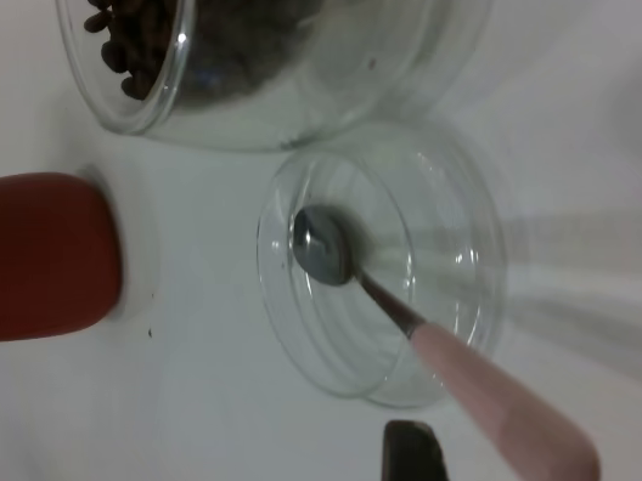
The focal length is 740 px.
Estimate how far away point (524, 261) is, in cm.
18.3
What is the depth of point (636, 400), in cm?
16.4
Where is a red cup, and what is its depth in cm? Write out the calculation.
Pixel: (22, 259)
Opposite edges: (10, 176), (34, 337)
Apparent size = sqrt((34 - 10)^2 + (337 - 176)^2) = 163 px
Real size ≈ 8.8 cm
Depth = focal length * real size / apparent size = 740 * 8.8 / 163 = 40.0 cm
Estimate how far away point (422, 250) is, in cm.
21.0
